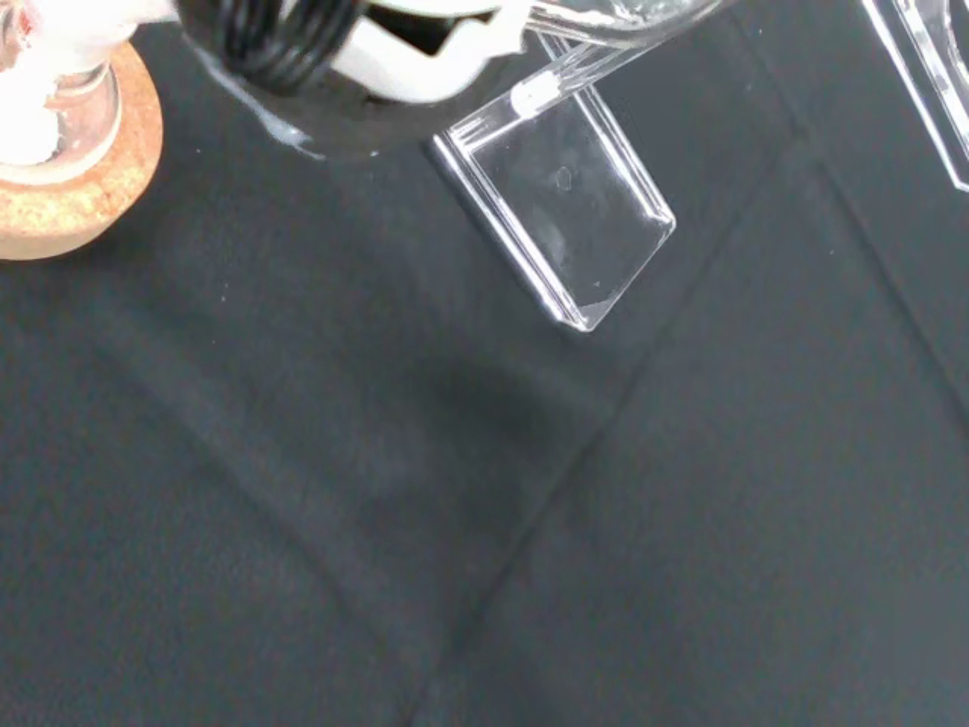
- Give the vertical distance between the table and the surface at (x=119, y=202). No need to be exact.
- Its height is 0.03 m.
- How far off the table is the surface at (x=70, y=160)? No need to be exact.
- Its height is 0.03 m.
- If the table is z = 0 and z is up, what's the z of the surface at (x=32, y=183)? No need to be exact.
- It's 0.03 m up.
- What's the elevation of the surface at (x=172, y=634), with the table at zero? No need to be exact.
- It's 0.00 m up.
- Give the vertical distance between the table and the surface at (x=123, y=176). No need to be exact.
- It's 0.03 m up.
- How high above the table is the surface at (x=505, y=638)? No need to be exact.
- Its height is 0.00 m.
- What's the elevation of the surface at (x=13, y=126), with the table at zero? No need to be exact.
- It's 0.04 m up.
